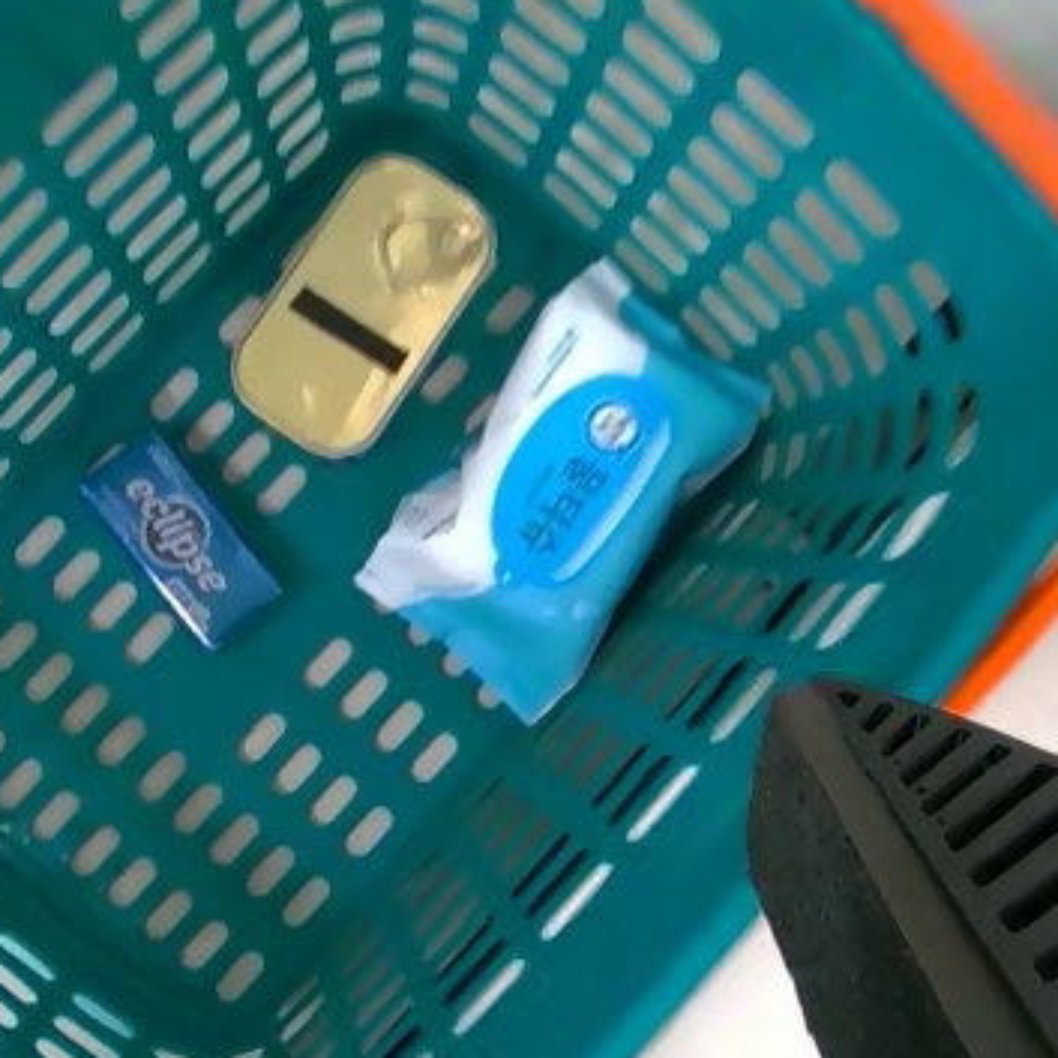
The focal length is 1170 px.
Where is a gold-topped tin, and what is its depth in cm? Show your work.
Location: (367, 307)
Edge pixels: (280, 432), (445, 178)
Size in the image = √((445 − 280)² + (432 − 178)²) = 303 px
Physical size ≈ 10.3 cm
Depth = focal length × physical size ÷ size in the image = 1170 × 10.3 ÷ 303 = 39.8 cm
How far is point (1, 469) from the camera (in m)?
0.41
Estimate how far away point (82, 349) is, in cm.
38.9
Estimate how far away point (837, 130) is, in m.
0.30
